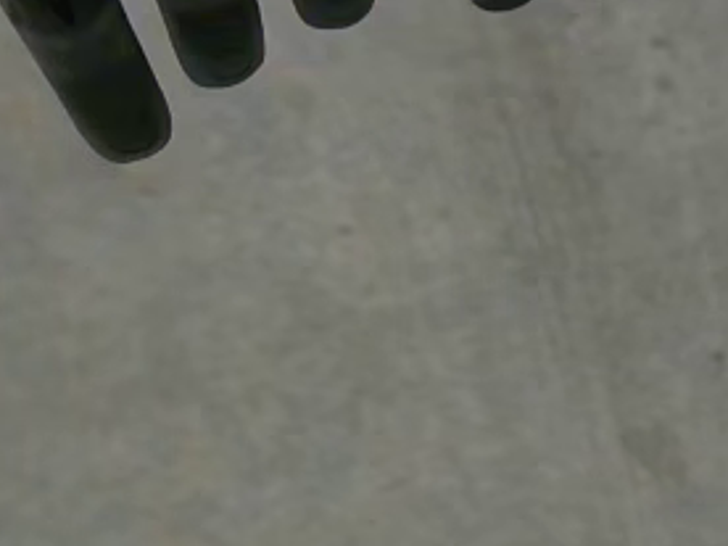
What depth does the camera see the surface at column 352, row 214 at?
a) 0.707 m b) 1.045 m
a) 0.707 m

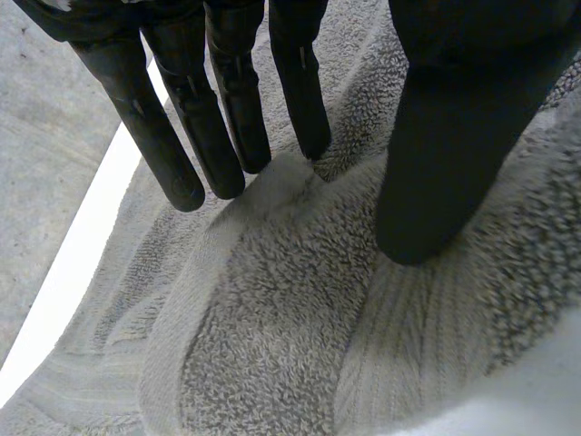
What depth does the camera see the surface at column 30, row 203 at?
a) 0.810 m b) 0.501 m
b) 0.501 m

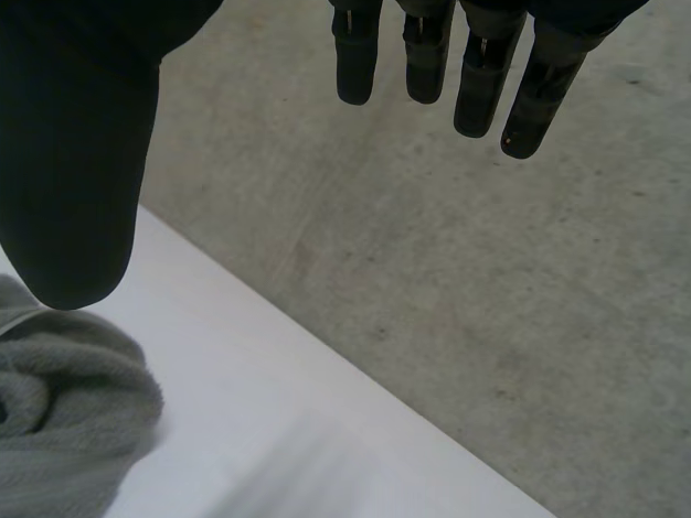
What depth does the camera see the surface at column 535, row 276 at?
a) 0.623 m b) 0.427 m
a) 0.623 m

